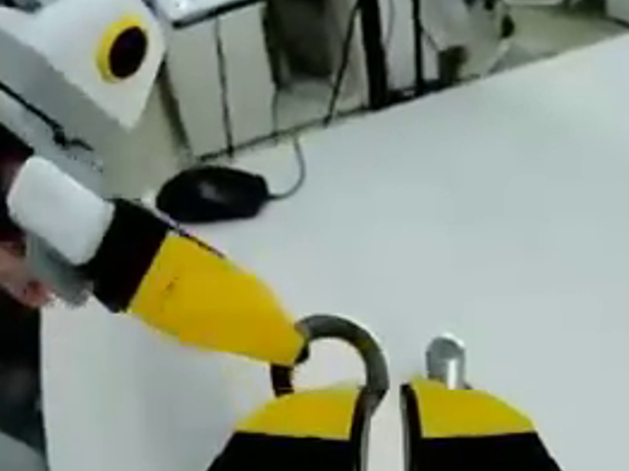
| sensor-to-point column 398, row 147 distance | 512 millimetres |
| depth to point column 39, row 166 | 133 millimetres |
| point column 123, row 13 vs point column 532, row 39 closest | point column 123, row 13 |
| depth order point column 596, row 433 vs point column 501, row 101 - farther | point column 501, row 101 |
